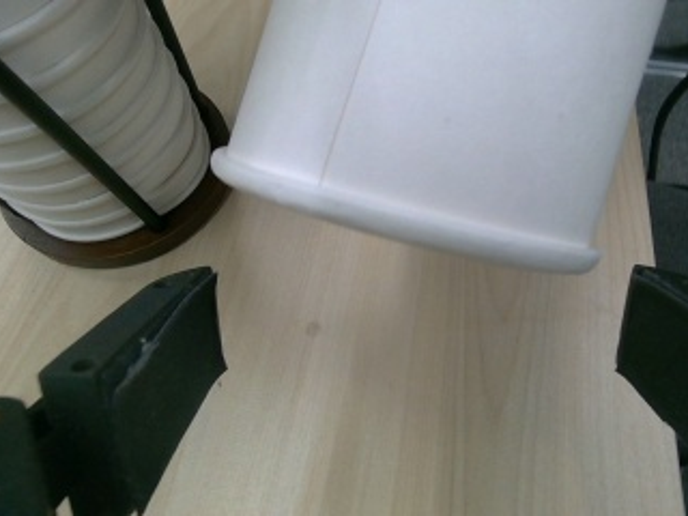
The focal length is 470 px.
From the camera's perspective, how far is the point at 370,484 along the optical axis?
0.172 metres

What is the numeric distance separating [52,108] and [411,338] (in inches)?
5.91

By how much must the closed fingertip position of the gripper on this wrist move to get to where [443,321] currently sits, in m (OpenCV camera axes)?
(0.026, 0.021, 0.089)

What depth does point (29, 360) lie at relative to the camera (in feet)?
0.646

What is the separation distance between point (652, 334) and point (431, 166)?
48 millimetres

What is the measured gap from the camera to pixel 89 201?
0.595 feet

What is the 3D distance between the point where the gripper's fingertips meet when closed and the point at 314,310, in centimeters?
9.9

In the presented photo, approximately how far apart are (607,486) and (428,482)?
6.8cm

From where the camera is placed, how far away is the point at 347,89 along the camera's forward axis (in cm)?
7.2

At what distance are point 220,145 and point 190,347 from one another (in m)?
0.175

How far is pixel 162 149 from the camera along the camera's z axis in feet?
0.612

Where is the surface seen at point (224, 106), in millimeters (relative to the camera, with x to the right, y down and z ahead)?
(-65, -84, 260)

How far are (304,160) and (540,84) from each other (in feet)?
0.124

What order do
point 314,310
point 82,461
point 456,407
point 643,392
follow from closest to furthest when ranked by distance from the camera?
point 82,461 → point 643,392 → point 456,407 → point 314,310

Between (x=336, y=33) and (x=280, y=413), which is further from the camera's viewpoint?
(x=280, y=413)

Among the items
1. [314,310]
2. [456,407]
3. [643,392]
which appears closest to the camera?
[643,392]

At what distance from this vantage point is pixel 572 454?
17.4 centimetres

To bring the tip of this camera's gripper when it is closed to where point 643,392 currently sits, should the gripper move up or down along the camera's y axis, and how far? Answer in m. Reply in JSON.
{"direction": "down", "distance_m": 0.017}

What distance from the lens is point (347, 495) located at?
171 millimetres

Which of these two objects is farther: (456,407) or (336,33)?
(456,407)

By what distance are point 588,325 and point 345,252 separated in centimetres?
11.3

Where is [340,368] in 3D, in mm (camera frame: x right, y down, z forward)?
(-1, 46, 192)

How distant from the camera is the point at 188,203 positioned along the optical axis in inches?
8.43

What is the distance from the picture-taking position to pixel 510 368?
0.624ft

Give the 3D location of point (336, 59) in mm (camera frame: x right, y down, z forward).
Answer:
(-1, -31, 73)

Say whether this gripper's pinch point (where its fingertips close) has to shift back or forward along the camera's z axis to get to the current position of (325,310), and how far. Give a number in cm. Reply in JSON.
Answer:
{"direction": "forward", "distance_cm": 9.3}

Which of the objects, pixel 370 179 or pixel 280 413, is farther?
pixel 280 413
